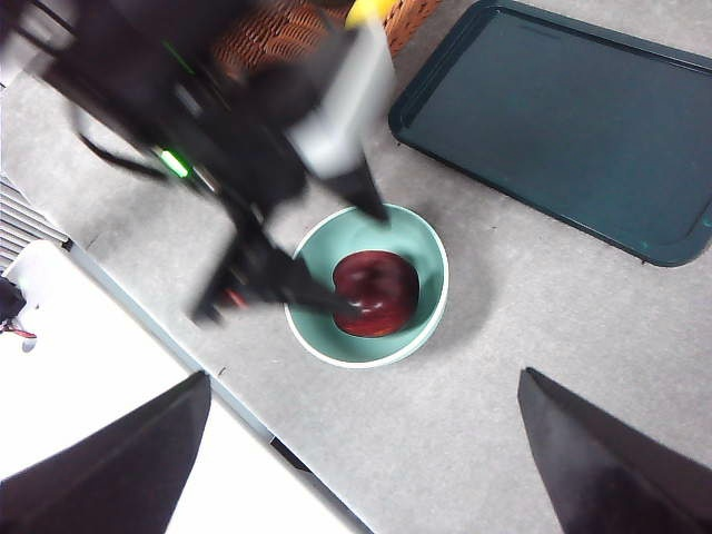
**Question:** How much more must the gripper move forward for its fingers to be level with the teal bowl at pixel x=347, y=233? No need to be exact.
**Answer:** 26 cm.

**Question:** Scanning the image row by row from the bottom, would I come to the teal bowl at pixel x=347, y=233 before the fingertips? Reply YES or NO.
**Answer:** NO.

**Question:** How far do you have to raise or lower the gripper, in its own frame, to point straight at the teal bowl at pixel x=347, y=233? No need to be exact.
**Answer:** Down by 4 cm.

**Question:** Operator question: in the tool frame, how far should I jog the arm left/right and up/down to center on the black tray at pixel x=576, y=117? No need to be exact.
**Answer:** Right by 17 cm, then up by 4 cm.

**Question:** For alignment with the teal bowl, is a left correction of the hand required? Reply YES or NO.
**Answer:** YES.

